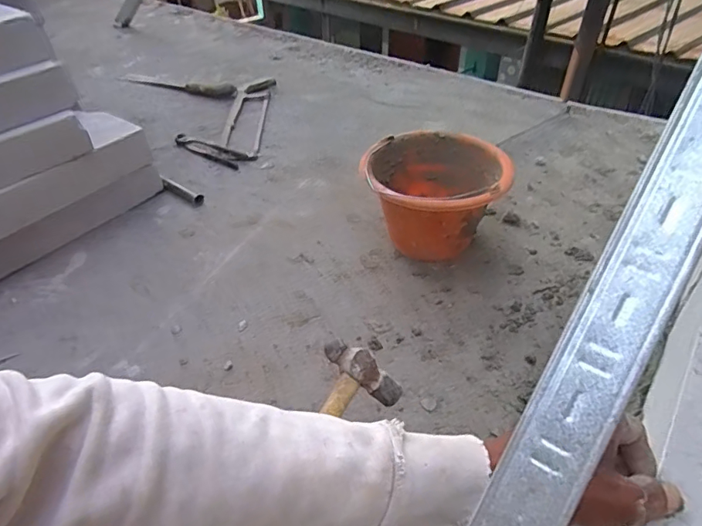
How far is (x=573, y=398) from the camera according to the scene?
0.22 m

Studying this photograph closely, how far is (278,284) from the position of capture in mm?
866

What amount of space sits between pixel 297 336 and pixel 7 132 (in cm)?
57.2

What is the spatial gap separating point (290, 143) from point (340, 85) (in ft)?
1.41

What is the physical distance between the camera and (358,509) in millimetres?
261

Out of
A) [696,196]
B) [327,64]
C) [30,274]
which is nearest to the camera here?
[696,196]

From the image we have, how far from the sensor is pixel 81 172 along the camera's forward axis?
0.92m

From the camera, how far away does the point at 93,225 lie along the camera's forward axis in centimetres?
97.9

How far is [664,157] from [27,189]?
93.5 centimetres

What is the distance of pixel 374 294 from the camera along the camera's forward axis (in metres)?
0.85

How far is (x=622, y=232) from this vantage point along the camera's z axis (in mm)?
224

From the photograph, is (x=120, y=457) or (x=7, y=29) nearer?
(x=120, y=457)

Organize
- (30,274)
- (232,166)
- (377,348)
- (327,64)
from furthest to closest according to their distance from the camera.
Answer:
(327,64) > (232,166) > (30,274) > (377,348)

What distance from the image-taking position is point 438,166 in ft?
3.12

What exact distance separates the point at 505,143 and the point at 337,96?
53.0cm

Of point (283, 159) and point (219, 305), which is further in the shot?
point (283, 159)

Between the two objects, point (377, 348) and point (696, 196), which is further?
point (377, 348)

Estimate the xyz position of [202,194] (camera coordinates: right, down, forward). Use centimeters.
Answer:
(-31.9, -14.7, 106.9)

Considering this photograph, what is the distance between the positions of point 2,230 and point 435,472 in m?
0.86

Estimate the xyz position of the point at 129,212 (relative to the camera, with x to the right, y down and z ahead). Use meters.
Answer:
(-0.462, -0.106, 1.036)

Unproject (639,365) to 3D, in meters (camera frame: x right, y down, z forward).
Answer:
(0.123, 0.044, 0.212)

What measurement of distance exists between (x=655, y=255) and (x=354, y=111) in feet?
4.16

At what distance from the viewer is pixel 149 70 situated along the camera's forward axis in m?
1.65
